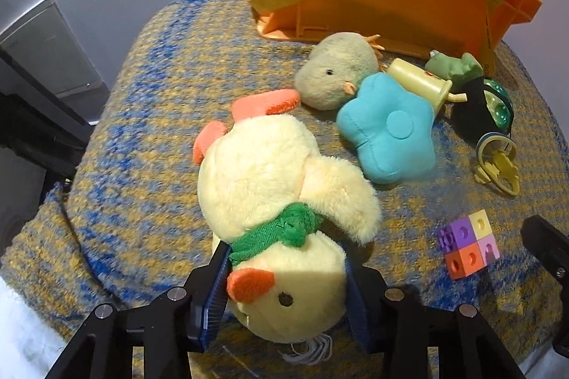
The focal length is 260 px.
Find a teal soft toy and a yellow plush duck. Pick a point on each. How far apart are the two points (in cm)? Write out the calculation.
Teal soft toy: at (386, 122), depth ≈ 15.1 cm
Yellow plush duck: at (267, 185), depth ≈ 10.0 cm
Gap across the image ≈ 8.0 cm
Depth gap = 15.1 - 10.0 = 5.1 cm
Total distance = √(gap across the image² + depth gap²) = √(8.0² + 5.1²) = 9.5 cm
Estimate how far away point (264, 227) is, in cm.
9.8
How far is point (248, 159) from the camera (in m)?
0.103
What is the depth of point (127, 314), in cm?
6.8
